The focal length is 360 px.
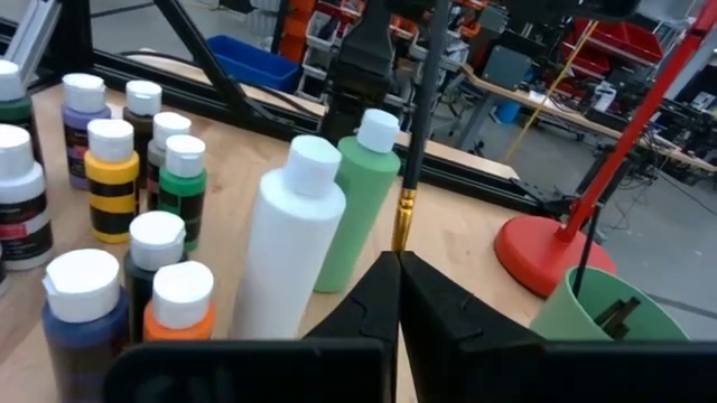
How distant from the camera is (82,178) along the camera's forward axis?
320 mm

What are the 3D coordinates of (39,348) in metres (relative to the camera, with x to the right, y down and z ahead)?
(-0.194, 0.088, 0.218)

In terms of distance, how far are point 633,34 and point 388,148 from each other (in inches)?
175.56

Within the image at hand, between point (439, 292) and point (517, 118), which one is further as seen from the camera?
point (517, 118)

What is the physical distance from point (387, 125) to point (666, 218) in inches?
176.95

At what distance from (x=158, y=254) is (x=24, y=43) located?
0.393 m

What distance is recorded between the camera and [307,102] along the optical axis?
66.7 cm

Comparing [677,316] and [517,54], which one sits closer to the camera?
[517,54]

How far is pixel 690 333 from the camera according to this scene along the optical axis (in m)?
2.077

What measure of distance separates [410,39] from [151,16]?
246.2 cm

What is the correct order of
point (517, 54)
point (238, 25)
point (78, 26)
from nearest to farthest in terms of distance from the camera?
1. point (78, 26)
2. point (517, 54)
3. point (238, 25)

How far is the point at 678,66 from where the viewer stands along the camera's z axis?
0.330m

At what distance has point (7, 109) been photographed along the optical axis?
27.0cm

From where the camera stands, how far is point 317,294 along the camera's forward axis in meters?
0.322

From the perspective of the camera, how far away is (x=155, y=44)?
263.7 cm

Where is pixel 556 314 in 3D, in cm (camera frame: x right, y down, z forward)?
(13.3, 7.4, 24.4)

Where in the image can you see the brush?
[409, 168]

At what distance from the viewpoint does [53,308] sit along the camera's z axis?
0.160 metres
